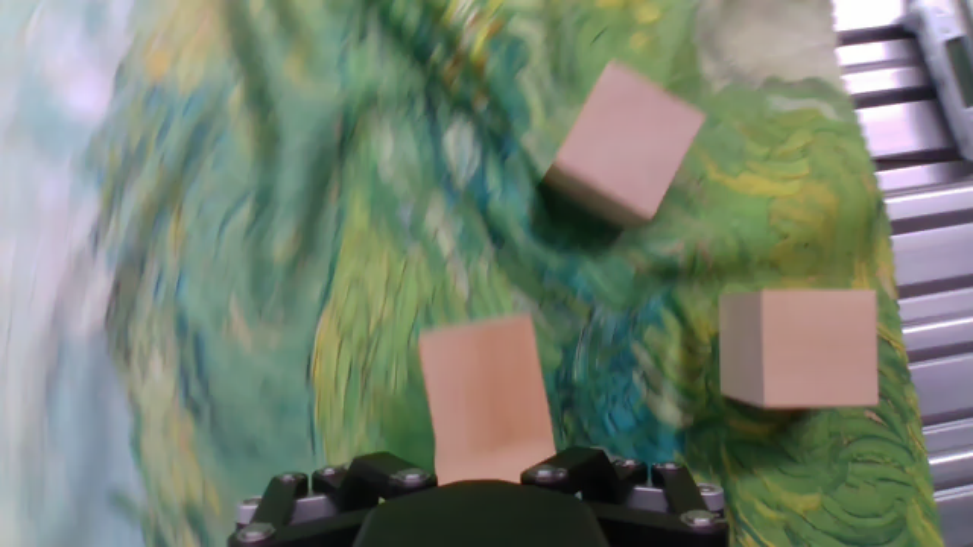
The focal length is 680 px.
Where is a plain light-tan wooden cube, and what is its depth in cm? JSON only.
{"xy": [798, 335], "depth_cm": 34.9}
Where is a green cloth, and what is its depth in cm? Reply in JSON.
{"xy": [323, 151], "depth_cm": 39.1}
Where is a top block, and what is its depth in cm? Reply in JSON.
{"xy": [624, 151], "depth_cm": 34.5}
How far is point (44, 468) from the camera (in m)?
0.376
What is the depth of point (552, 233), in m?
0.389
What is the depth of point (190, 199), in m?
0.388
